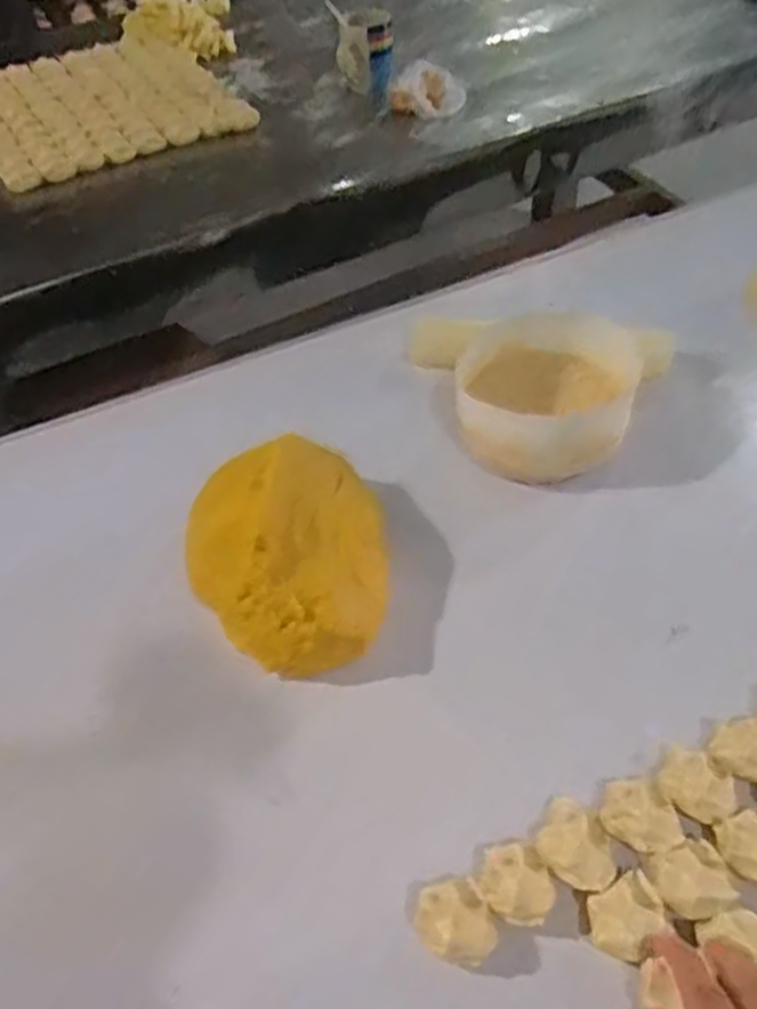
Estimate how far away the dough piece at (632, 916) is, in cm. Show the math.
Edge pixels: (589, 894), (635, 964)
Actual size: about 5.3 cm
Size in pixels = sqrt((635 - 589)^2 + (964 - 894)^2) = 84 px
Focal length: about 810 px
Distance from the camera = focal length * actual size / size in pixels = 810 * 5.3 / 84 = 51.1 cm
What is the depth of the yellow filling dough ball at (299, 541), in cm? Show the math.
Edge pixels: (286, 434), (286, 678)
Actual size: about 20.5 cm
Size in pixels = 678 - 434 = 244 px
Distance from the camera = focal length * actual size / size in pixels = 810 * 20.5 / 244 = 68.1 cm
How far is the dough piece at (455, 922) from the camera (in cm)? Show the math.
Edge pixels: (457, 877), (457, 965)
Actual size: about 5.6 cm
Size in pixels = 965 - 877 = 88 px
Distance from the camera = focal length * actual size / size in pixels = 810 * 5.6 / 88 = 51.5 cm
